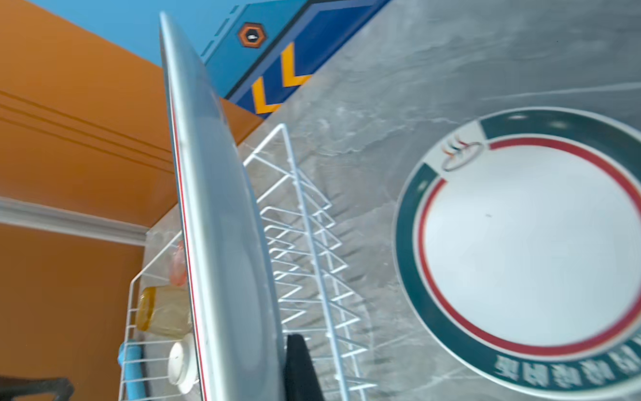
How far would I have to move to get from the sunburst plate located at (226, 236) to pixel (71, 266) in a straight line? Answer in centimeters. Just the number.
99.8
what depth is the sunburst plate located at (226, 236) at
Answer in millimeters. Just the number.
71
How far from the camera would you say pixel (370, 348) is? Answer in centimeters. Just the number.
35.2
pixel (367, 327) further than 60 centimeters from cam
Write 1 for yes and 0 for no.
0
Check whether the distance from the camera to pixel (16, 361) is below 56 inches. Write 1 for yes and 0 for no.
1
